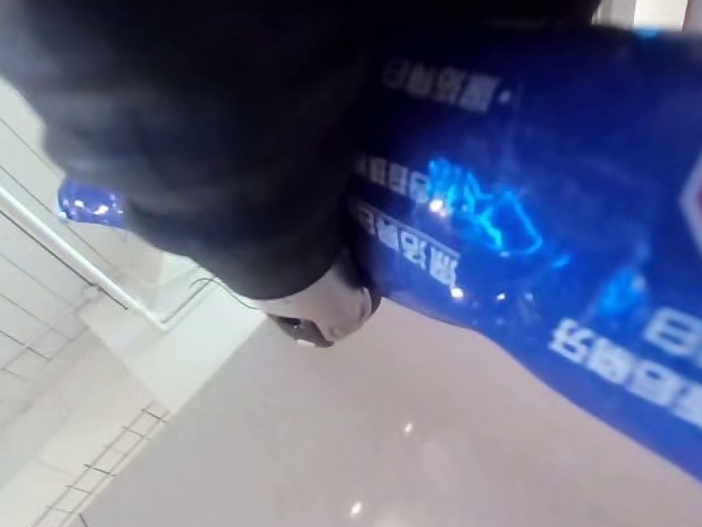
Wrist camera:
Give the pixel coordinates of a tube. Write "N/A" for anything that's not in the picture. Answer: [582, 279]
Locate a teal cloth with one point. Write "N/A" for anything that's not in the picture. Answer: N/A
